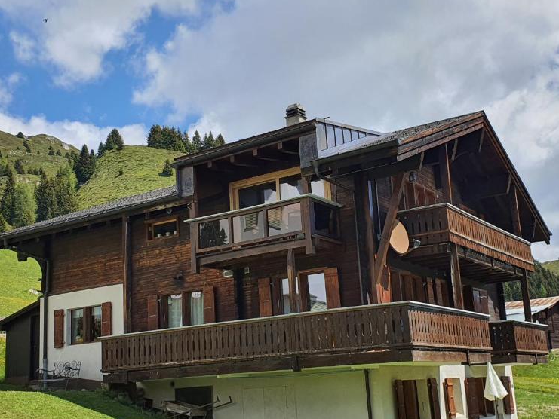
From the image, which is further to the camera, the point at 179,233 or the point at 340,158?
the point at 179,233

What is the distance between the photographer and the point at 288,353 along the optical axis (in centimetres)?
1820

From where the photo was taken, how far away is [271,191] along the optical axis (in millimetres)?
22451

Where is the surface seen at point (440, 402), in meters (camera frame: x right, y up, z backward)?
(4.64, -5.59, -21.35)

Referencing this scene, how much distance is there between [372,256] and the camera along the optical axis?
19.7 metres

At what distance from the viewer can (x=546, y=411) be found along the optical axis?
111ft

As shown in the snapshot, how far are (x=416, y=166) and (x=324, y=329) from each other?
204 inches

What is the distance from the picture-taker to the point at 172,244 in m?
23.9

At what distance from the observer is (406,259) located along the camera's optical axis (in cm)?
2184

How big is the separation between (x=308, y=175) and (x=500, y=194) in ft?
33.7

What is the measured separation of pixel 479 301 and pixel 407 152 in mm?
10136

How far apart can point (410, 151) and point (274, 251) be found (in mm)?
4440

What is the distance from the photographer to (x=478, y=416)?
24.4 metres

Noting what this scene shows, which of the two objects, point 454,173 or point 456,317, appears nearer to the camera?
point 456,317

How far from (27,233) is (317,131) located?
39.0ft

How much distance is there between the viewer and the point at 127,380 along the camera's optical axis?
69.8 ft

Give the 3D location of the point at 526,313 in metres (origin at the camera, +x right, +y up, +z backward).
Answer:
(8.20, -3.45, -24.72)

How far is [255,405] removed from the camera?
20356 millimetres

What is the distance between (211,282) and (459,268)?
760cm

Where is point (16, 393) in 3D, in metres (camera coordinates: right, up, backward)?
(-6.49, -4.55, -18.01)

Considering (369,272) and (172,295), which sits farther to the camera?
(172,295)
